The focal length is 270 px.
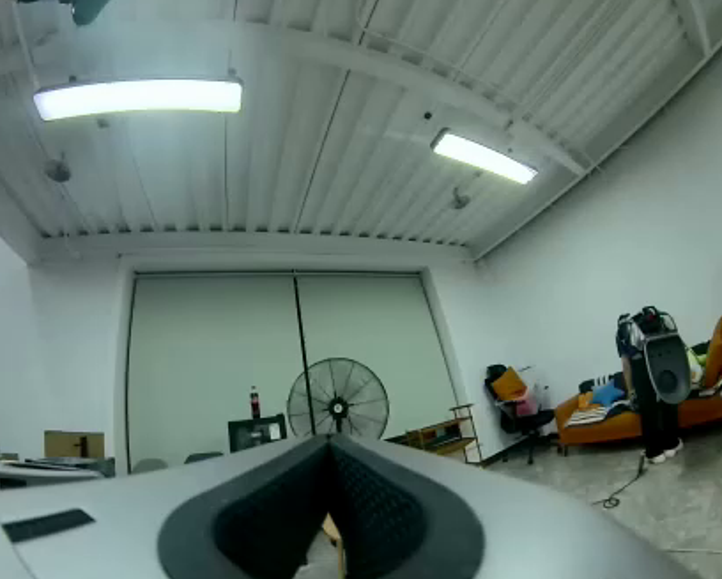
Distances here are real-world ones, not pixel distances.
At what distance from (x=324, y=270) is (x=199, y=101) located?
2232 millimetres

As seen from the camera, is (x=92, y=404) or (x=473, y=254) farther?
(x=473, y=254)

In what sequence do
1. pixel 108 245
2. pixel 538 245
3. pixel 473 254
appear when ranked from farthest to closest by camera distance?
1. pixel 473 254
2. pixel 538 245
3. pixel 108 245

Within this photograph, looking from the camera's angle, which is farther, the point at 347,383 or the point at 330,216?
the point at 330,216

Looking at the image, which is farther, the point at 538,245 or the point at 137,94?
the point at 538,245

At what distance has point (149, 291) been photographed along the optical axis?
2.282 metres

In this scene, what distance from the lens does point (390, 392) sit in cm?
280.4

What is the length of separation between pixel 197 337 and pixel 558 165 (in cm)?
431.2

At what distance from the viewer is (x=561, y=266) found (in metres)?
2.900

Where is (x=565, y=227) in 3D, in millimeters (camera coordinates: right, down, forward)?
(2474, -770, 2853)

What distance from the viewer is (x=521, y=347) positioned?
3.329m

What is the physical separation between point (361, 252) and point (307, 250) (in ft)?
2.207

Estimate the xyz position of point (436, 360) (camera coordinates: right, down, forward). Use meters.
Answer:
(0.940, 0.865, 3.211)

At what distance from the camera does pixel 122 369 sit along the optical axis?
6.005ft

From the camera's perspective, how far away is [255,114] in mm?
1589

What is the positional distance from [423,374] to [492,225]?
90.01 inches

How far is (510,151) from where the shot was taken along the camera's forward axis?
236.7cm

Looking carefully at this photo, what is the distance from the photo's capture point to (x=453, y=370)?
3137 mm

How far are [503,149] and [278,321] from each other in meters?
2.841

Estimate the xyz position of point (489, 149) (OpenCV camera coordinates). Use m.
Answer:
(0.968, -1.046, 1.826)

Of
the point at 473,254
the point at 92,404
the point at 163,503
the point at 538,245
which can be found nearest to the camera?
the point at 163,503

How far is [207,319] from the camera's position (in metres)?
2.413

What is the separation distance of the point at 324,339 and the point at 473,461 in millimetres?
2154
